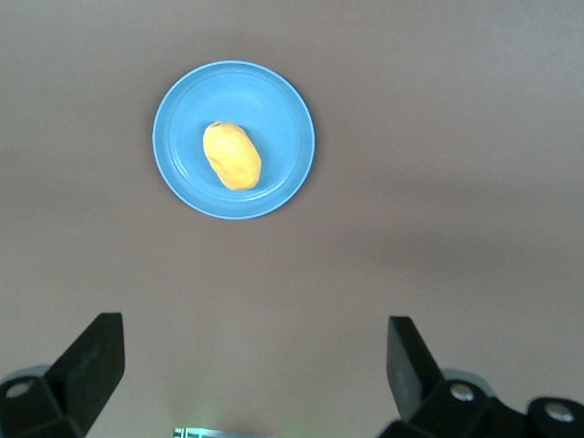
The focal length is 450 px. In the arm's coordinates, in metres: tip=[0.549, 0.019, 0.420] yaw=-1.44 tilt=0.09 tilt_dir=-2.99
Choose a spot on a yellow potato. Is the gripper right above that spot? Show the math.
Yellow potato: pixel (231, 153)
Spot straight below the gripper: (277, 142)
Offset right in the image: about -0.052 m
Offset up in the image: about -0.005 m
Image right, in the arm's axes = (cos(yaw), sin(yaw)) = (cos(-1.44), sin(-1.44)) = (0.130, -0.991)
Image up, in the arm's axes = (-sin(yaw), cos(yaw)) = (0.991, 0.130)
Move = offset right * image right + offset up * image up = -0.052 * (0.130, -0.991) + (-0.005) * (0.991, 0.130) = (-0.012, 0.051) m
New position = tip + move = (0.549, 0.019) + (-0.012, 0.051) = (0.537, 0.070) m
Distance to move = sqrt((-0.012)^2 + 0.051^2) = 0.052 m
Lined up (within 0.02 m)? 0.052 >= 0.02, so no
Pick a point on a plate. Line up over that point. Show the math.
Plate: pixel (236, 91)
Spot straight below the gripper: (277, 142)
Offset right in the image: about -0.049 m
Offset up in the image: about 0.064 m
Image right, in the arm's axes = (cos(yaw), sin(yaw)) = (cos(-1.44), sin(-1.44)) = (0.130, -0.991)
Image up, in the arm's axes = (-sin(yaw), cos(yaw)) = (0.991, 0.130)
Move = offset right * image right + offset up * image up = -0.049 * (0.130, -0.991) + 0.064 * (0.991, 0.130) = (0.057, 0.057) m
New position = tip + move = (0.549, 0.019) + (0.057, 0.057) = (0.606, 0.076) m
Distance to move = sqrt(0.057^2 + 0.057^2) = 0.081 m
Already lined up (within 0.02 m)? 0.081 >= 0.02, so no
